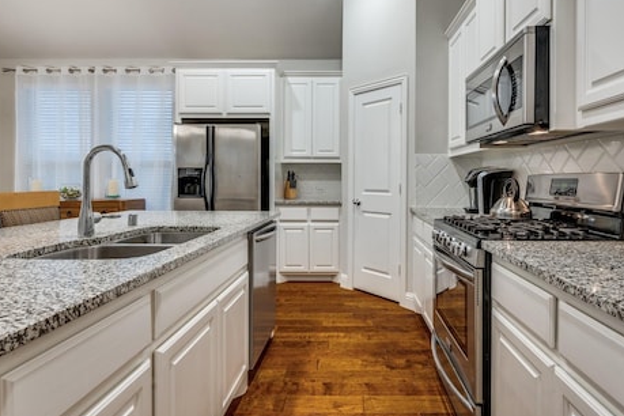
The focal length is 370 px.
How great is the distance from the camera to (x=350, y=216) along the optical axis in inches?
149

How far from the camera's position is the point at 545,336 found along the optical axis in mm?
972

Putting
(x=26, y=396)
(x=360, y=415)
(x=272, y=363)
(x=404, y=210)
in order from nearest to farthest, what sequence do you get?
(x=26, y=396)
(x=360, y=415)
(x=272, y=363)
(x=404, y=210)

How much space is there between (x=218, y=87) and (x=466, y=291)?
402 cm

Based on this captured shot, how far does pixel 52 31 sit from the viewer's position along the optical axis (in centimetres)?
495

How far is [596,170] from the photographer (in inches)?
58.7

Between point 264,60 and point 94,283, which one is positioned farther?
point 264,60

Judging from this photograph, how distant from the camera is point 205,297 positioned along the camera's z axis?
149 centimetres

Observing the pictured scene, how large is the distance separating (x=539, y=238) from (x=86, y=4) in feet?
17.8

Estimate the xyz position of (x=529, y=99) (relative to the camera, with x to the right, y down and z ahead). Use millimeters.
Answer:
(884, -439, 1372)

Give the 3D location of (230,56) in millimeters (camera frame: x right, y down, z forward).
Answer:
(-1102, -2105, 5052)

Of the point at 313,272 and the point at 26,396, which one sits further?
the point at 313,272

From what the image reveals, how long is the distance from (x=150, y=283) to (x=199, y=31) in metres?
4.51

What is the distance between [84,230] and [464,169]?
2.74 metres

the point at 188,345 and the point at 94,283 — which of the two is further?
the point at 188,345

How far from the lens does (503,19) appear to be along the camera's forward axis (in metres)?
1.66

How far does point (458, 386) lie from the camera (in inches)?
63.5

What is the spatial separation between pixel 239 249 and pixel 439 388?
130 cm

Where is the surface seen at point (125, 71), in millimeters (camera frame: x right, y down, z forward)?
(-2529, -1899, 5204)

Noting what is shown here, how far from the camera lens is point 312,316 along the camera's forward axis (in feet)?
10.3

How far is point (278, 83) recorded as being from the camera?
14.7ft

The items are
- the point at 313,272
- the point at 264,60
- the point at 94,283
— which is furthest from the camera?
the point at 264,60

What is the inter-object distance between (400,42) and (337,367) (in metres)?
2.71
